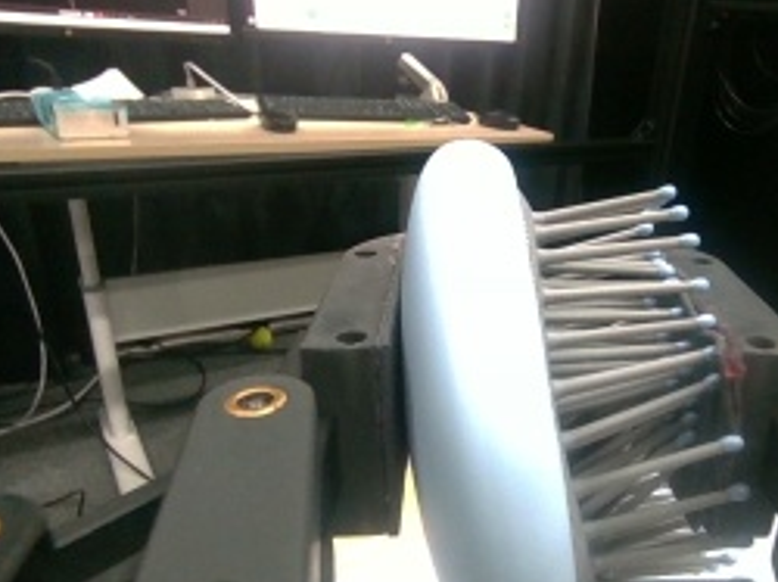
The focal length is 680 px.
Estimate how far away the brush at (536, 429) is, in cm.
9.2
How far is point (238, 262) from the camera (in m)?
1.641
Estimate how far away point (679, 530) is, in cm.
9.1
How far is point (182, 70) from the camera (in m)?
1.414
